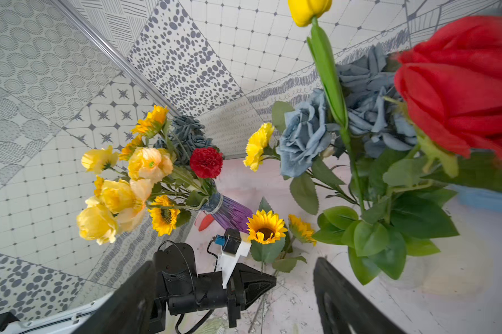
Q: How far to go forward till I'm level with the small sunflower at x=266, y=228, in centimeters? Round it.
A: 19 centimeters.
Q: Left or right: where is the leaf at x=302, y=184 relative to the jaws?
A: I'm going with right.
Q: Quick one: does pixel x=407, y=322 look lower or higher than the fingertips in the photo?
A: Pixel x=407, y=322 is lower in the photo.
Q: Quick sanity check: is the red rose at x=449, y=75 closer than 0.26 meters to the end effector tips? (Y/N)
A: Y
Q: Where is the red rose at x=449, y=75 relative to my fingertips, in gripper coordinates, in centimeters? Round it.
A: Go 12 centimeters to the right, 8 centimeters up and 5 centimeters forward.
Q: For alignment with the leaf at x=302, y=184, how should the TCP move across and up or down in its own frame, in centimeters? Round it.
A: Aligning the claw with the leaf at x=302, y=184 in the gripper's own frame takes 8 centimeters to the right and 3 centimeters down.
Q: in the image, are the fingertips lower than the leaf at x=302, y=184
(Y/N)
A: Y.
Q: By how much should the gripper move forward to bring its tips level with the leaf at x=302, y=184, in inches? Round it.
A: Something like 5 inches.
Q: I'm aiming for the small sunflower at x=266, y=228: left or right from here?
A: It's right for the small sunflower at x=266, y=228.
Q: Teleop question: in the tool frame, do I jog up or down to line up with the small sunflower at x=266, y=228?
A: Move down.
